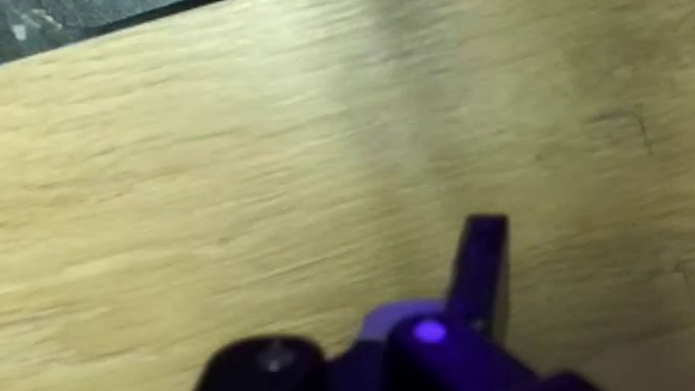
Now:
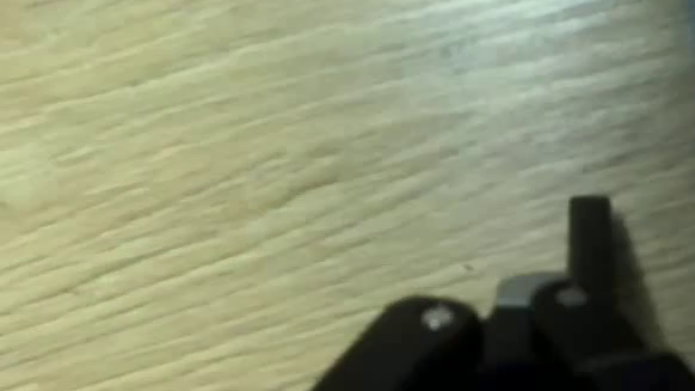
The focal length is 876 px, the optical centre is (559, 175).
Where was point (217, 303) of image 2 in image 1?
out of view
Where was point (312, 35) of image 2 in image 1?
out of view
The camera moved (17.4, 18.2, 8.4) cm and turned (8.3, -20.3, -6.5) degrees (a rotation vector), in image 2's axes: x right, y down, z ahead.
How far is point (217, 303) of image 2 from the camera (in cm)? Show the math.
In image 1: out of view, so can't triangulate
Estimated depth ≈ 19.2 cm
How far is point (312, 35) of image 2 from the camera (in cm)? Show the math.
In image 1: out of view, so can't triangulate
Estimated depth ≈ 19.1 cm
